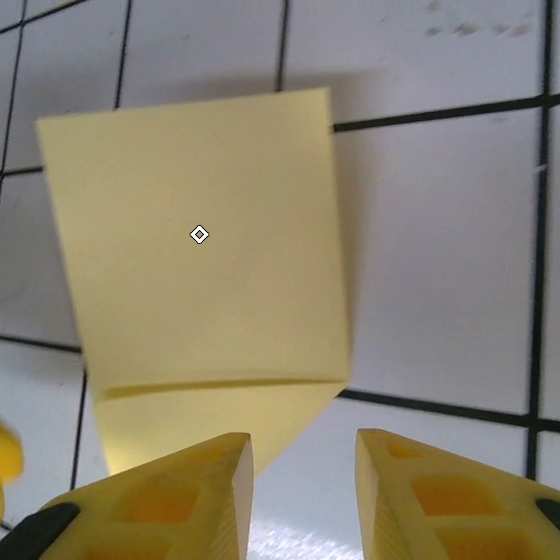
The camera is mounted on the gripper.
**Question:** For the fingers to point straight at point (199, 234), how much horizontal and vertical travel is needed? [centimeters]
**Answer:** Shift it 3.6 centimeters to the left and 1.5 centimeters up.

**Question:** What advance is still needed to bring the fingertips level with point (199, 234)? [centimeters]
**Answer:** 8.9 centimeters or so.

